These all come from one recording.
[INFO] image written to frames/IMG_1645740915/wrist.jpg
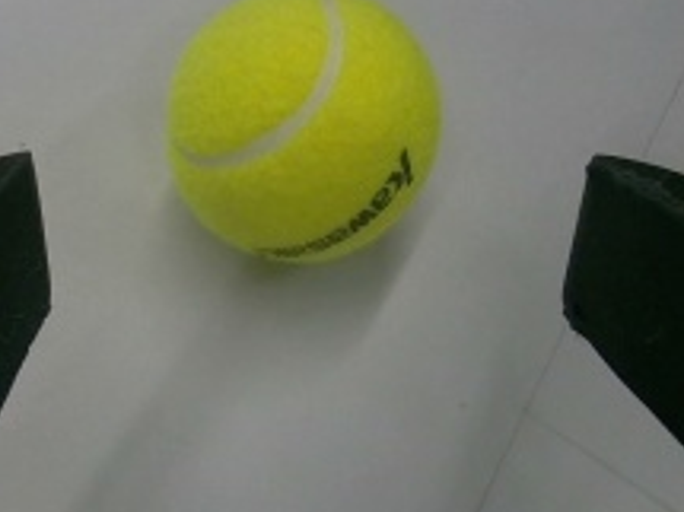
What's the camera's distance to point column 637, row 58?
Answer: 0.26 metres
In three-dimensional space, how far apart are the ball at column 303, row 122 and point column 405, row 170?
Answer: 0.03 metres
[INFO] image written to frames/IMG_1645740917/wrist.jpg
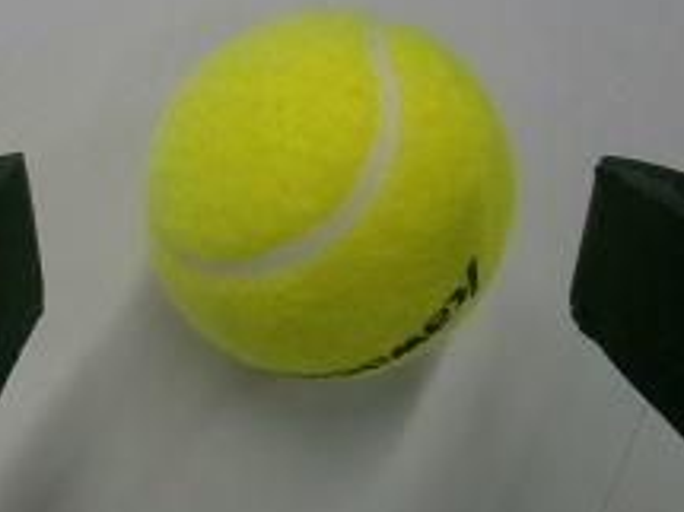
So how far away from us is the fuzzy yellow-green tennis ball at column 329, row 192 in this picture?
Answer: 0.10 metres
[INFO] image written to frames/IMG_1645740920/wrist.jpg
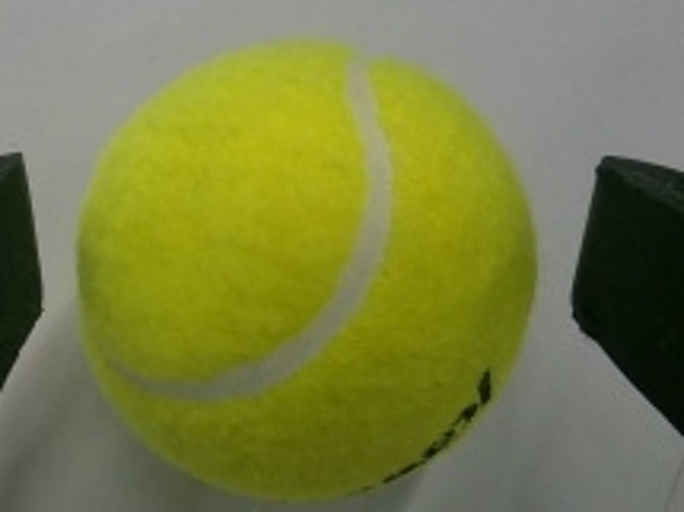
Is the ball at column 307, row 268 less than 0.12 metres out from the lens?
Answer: Yep
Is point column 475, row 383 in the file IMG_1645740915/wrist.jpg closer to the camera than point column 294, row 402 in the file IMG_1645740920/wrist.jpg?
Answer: Nope
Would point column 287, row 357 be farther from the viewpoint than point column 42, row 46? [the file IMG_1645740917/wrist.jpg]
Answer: Nope
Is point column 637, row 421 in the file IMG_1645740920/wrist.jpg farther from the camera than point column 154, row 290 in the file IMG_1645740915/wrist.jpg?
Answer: Nope
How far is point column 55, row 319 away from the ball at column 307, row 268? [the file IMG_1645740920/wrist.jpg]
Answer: 0.07 metres
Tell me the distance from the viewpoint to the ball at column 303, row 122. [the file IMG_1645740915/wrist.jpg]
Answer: 0.14 metres
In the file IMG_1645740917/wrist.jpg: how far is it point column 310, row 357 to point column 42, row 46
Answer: 0.11 metres
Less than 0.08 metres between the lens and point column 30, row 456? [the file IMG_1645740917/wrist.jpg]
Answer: Nope
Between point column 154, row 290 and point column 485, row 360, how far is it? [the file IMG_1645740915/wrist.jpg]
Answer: 0.09 metres
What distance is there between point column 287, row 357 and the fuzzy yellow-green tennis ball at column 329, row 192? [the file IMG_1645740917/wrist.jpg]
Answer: 0.03 metres
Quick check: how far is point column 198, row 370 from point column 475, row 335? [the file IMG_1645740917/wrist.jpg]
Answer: 0.07 metres
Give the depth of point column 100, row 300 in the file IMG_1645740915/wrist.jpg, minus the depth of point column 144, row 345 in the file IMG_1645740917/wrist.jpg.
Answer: 0.03 metres
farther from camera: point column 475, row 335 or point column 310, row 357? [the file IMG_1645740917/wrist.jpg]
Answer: Point column 475, row 335
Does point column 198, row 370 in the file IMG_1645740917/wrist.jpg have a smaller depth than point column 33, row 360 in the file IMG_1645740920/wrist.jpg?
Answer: Nope
